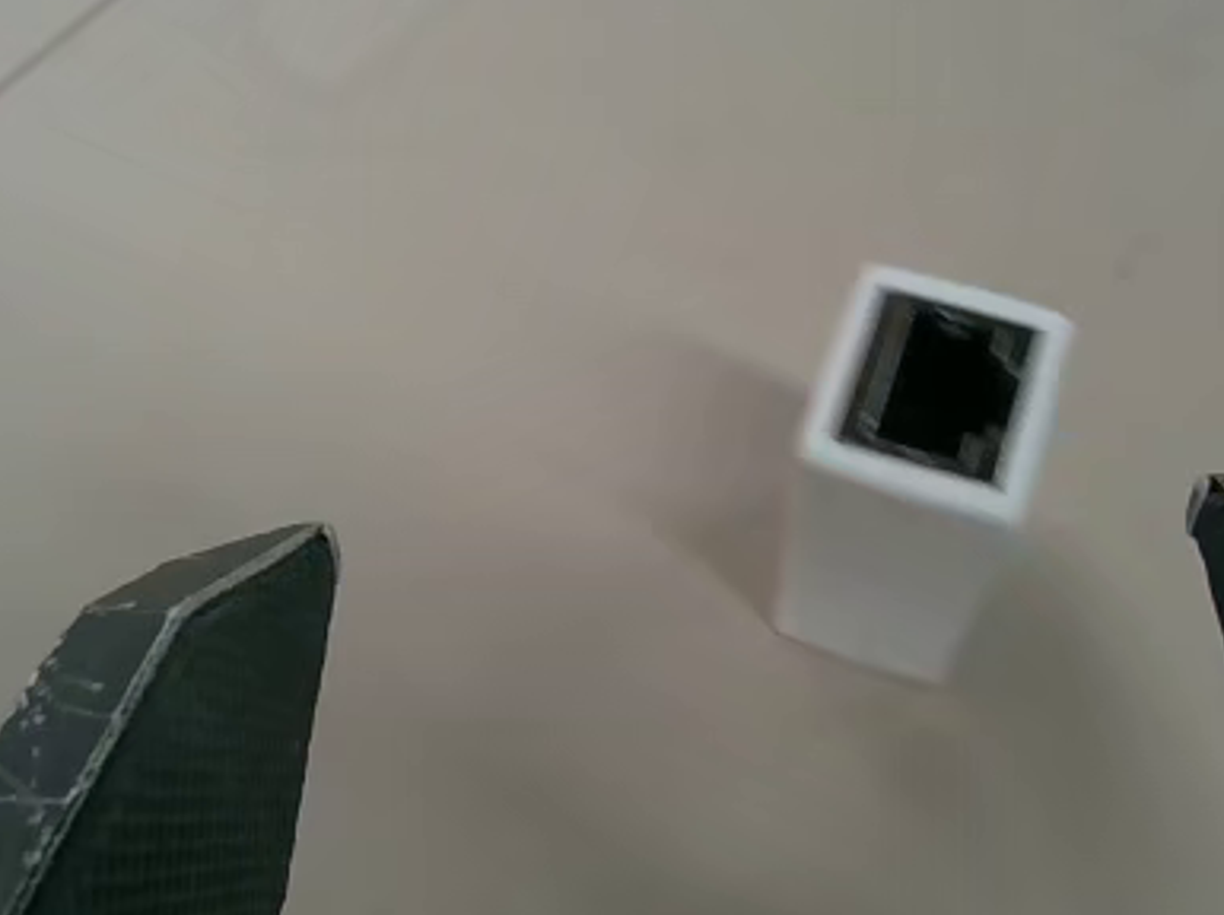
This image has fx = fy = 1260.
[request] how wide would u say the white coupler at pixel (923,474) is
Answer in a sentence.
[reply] The white coupler at pixel (923,474) is roughly 0.020 meters across.
